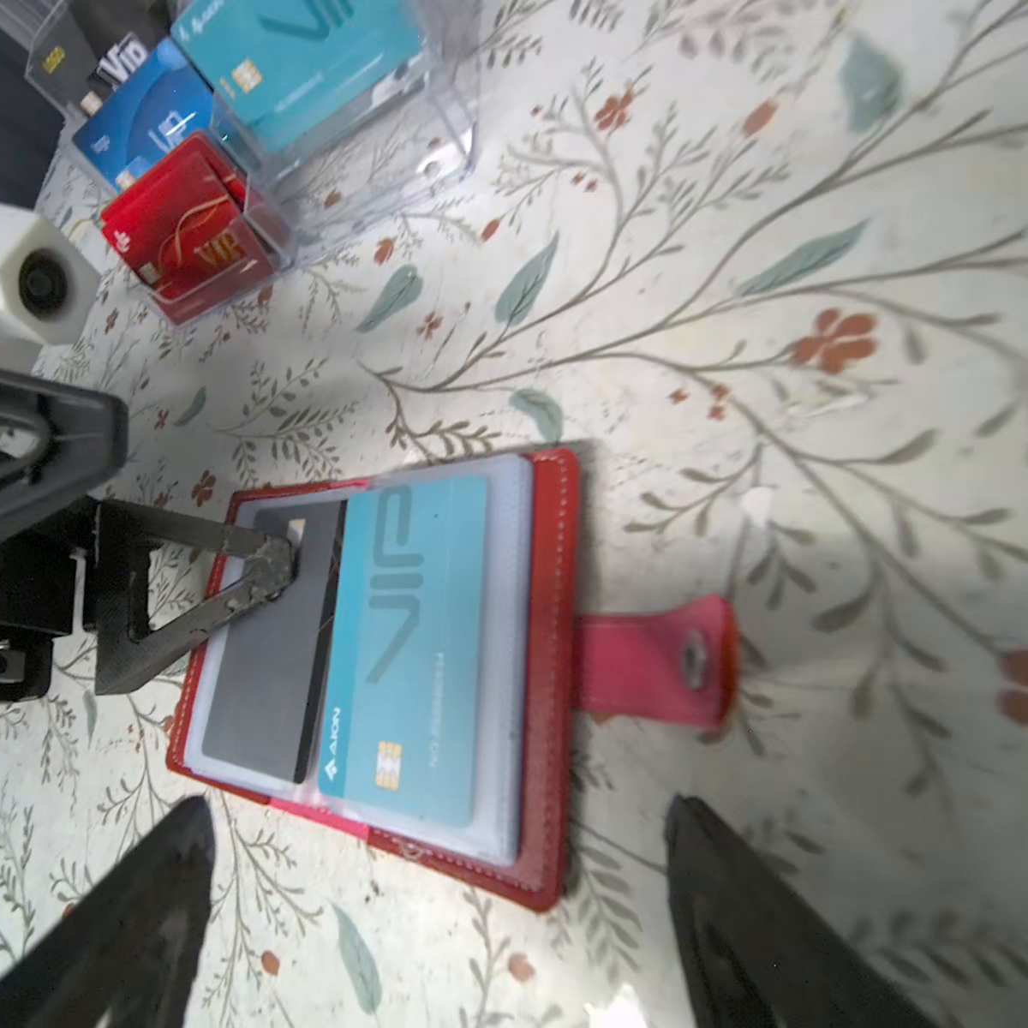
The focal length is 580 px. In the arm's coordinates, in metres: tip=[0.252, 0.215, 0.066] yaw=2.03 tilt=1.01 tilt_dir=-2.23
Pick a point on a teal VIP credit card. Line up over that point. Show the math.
Teal VIP credit card: at (417, 651)
Where the gripper would land: (559, 810)
Gap right in the picture ≈ -0.036 m
Gap up in the picture ≈ 0.037 m
Picture right, in the arm's axes = (cos(yaw), sin(yaw)) = (cos(2.03), sin(2.03)) = (-0.443, 0.896)
Picture up, in the arm's axes = (-sin(yaw), cos(yaw)) = (-0.896, -0.443)
Move = gap right · picture right + gap up · picture up = -0.036 · (-0.443, 0.896) + 0.037 · (-0.896, -0.443) = (-0.017, -0.049) m
New position = tip + move = (0.252, 0.215) + (-0.017, -0.049) = (0.235, 0.166) m
Length of the move = √((-0.017)² + (-0.049)²) = 0.052 m
Already lined up (within 0.02 m)? 0.052 ≥ 0.02, so no
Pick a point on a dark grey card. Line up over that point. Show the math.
Dark grey card: at (265, 678)
Where the gripper would land: (559, 810)
Gap right in the picture ≈ -0.102 m
Gap up in the picture ≈ 0.035 m
Picture right, in the arm's axes = (cos(yaw), sin(yaw)) = (cos(2.03), sin(2.03)) = (-0.443, 0.896)
Picture up, in the arm's axes = (-sin(yaw), cos(yaw)) = (-0.896, -0.443)
Move = gap right · picture right + gap up · picture up = -0.102 · (-0.443, 0.896) + 0.035 · (-0.896, -0.443) = (0.014, -0.107) m
New position = tip + move = (0.252, 0.215) + (0.014, -0.107) = (0.266, 0.108) m
Length of the move = √(0.014² + (-0.107)²) = 0.108 m
Already lined up (within 0.02 m)? 0.108 ≥ 0.02, so no
